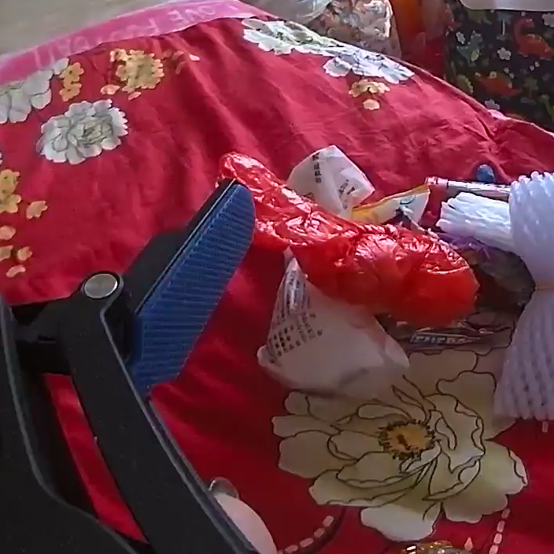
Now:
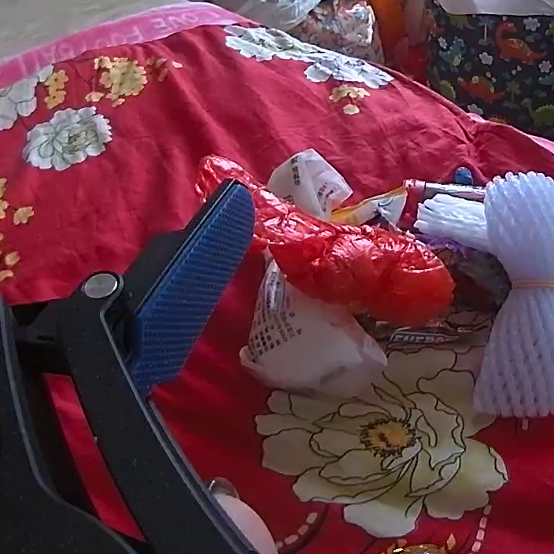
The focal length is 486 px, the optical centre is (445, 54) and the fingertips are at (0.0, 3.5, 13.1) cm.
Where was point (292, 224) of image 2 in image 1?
[315, 224]
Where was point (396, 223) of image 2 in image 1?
[418, 221]
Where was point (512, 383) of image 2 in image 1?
[534, 386]
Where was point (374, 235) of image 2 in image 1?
[398, 235]
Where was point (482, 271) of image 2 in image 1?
[505, 272]
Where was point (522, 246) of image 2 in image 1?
[547, 247]
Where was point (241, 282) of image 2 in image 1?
[259, 282]
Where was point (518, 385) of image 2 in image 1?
[540, 388]
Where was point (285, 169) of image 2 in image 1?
[306, 166]
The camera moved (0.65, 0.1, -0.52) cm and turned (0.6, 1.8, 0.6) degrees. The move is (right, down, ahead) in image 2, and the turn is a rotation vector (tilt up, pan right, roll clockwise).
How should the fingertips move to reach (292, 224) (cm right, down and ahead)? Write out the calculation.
In image 1: (315, 224)
Lens distortion: too large to triangulate
Depth ≈ 21.6 cm
Right of the camera ≈ -7.4 cm
Down from the camera ≈ 8.2 cm
From the fingertips = (right, down, depth) - fingertips = (-7.4, 8.2, 21.6) - (0.0, 3.5, 13.1) = (-7.4, 4.7, 8.5) cm
Between the fingers? no
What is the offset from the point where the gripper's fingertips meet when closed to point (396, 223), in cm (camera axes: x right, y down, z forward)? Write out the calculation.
In image 1: (418, 221)
Lens distortion: small
Without the rotation = (418, 221) rotated by (-0.6, -1.8, -0.6) degrees = (404, 227)
Disparity in x = 404 - 396 = 8 px, too small to triangulate
Depth ≈ 31.6 cm
Right of the camera ≈ -3.3 cm
Down from the camera ≈ 11.5 cm
From the fingertips = (right, down, depth) - fingertips = (-3.3, 11.5, 31.6) - (0.0, 3.5, 13.1) = (-3.3, 8.0, 18.5) cm
Between the fingers? no
